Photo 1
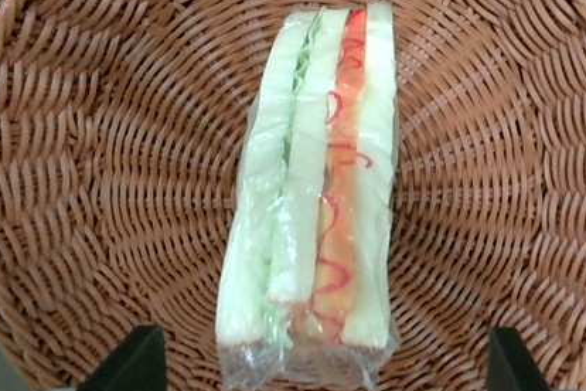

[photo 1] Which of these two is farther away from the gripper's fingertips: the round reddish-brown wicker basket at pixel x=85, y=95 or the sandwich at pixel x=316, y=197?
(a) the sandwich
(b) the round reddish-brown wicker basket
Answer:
(b)
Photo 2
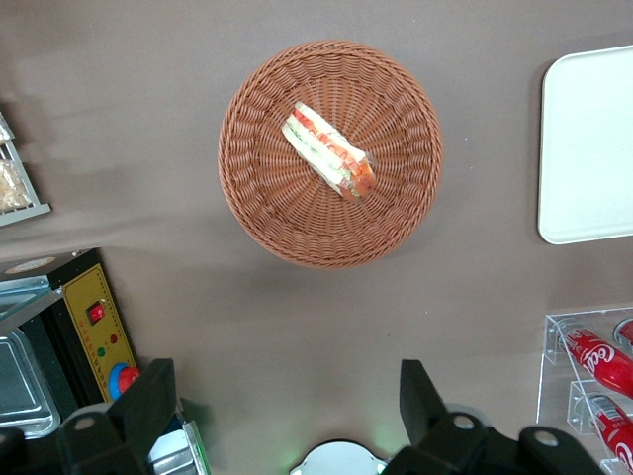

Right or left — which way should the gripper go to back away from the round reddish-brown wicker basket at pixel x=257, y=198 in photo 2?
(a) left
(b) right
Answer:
(b)
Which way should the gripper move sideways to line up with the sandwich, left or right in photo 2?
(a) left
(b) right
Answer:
(b)
